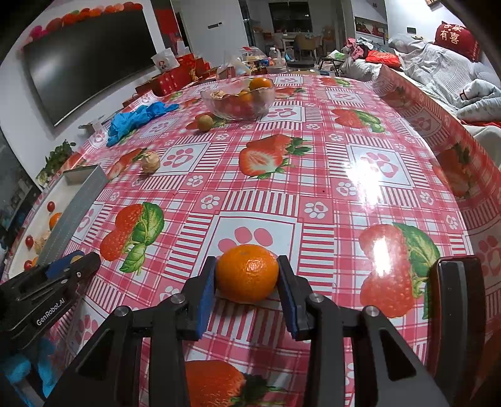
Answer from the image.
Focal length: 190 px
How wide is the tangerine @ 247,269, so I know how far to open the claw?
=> about 3.5 centimeters
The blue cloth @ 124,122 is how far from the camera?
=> about 37.6 centimeters
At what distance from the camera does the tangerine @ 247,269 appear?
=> about 9.8 centimeters
